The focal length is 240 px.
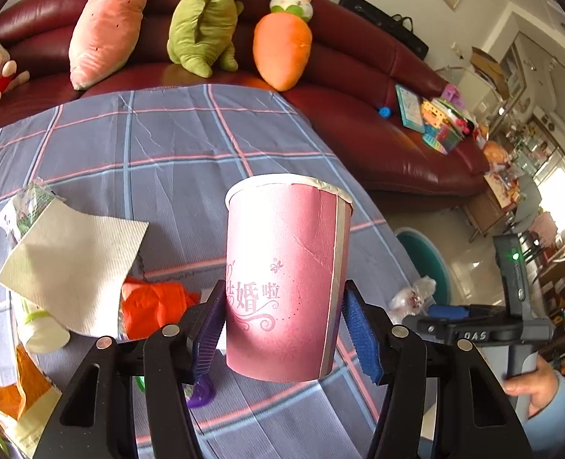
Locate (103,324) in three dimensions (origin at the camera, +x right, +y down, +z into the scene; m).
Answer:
(-0.139, 0.074, 0.134)

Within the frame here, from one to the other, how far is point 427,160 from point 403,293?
956 mm

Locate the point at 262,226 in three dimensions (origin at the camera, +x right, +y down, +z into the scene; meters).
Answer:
(-0.008, -0.001, 0.096)

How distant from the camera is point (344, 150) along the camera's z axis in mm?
669

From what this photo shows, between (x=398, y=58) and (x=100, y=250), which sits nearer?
(x=100, y=250)

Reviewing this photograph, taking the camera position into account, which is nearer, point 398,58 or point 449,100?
point 398,58

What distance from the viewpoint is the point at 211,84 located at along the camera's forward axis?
443mm

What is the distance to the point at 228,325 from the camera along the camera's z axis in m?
0.098

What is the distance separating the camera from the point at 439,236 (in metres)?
1.408

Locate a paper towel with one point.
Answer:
[75,269]

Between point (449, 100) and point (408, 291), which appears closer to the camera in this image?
point (408, 291)

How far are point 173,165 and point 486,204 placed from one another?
2.159m

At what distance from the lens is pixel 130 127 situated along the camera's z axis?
30.3cm

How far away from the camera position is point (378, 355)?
64 millimetres

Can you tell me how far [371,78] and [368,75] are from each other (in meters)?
0.033

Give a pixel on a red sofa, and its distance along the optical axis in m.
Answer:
(367, 139), 0.745 m

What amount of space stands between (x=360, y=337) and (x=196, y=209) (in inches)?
9.36

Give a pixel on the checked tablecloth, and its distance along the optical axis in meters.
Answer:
(175,150), 0.309 meters

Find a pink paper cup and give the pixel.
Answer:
(283, 239)

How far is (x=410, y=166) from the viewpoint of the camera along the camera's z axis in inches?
32.31

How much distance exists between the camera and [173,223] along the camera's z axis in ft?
0.806
